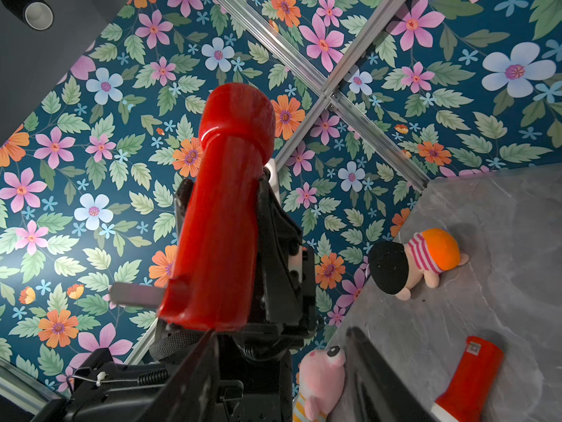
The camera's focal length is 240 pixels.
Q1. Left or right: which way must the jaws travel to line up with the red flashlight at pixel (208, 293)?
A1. left

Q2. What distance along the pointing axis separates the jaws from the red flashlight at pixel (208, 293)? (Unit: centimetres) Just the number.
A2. 0.6

